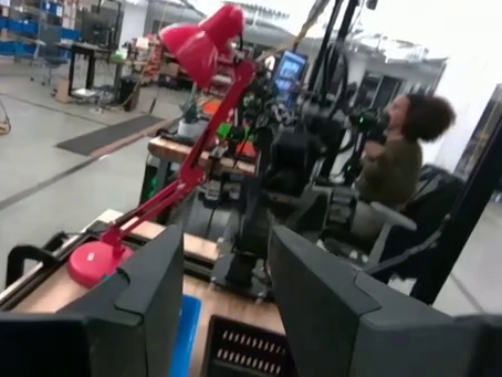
From the end effector fingertips to the blue basket near <190, 310> it is 327 mm.
